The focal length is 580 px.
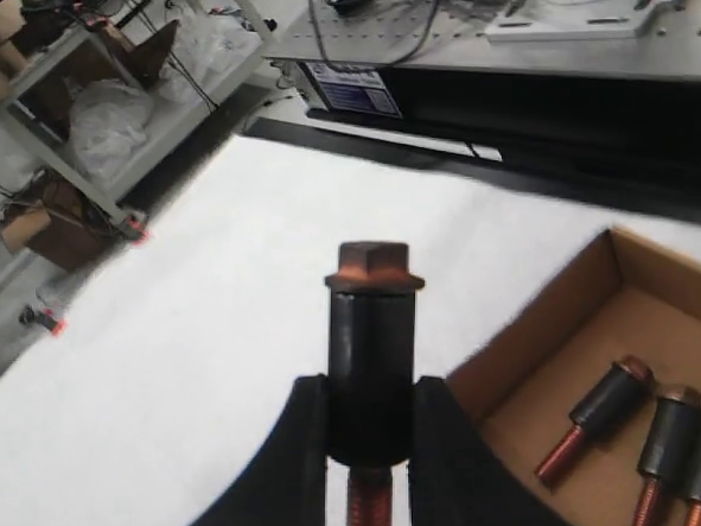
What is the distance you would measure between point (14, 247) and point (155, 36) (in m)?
1.066

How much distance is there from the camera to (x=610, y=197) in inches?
14.68

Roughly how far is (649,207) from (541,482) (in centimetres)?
17.9

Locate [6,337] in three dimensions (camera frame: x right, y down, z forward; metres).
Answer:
(-1.446, 0.312, 2.541)

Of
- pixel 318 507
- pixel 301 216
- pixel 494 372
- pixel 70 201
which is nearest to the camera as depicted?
pixel 318 507

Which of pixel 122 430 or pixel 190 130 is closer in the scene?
pixel 122 430

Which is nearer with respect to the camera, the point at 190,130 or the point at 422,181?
the point at 422,181

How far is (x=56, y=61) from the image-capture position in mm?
2058

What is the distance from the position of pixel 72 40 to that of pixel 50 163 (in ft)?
1.491

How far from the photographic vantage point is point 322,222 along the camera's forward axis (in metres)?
0.518

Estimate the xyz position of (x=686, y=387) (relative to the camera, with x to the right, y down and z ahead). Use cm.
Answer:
(15.7, 5.8, 27.4)

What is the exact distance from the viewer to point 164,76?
2.647 metres

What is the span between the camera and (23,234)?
2.353 m

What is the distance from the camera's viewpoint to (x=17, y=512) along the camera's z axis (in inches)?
19.21

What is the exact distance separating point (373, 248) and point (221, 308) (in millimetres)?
424

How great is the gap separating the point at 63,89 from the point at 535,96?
270.7 centimetres

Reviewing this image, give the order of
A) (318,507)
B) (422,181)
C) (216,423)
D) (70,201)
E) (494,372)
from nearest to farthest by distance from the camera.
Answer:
(318,507) < (494,372) < (216,423) < (422,181) < (70,201)

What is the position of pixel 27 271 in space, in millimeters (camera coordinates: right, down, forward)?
(-1539, 38, 2869)

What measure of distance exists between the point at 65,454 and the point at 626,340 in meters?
0.442

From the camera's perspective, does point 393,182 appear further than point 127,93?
No

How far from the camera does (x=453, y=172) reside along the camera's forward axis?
470mm

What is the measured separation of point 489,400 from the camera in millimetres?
318

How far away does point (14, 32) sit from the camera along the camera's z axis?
2.024 meters
